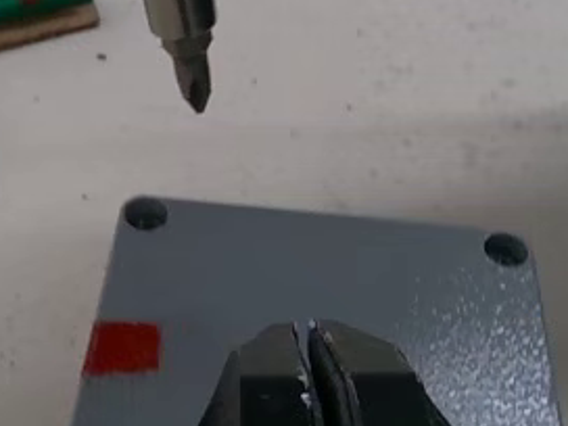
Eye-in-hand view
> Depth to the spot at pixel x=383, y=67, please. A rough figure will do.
27 centimetres
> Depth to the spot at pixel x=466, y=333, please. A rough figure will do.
13 centimetres
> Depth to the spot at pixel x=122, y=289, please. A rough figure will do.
13 centimetres
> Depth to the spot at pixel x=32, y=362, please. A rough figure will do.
18 centimetres
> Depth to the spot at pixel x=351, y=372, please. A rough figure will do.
8 centimetres
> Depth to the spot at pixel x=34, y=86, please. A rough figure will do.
25 centimetres
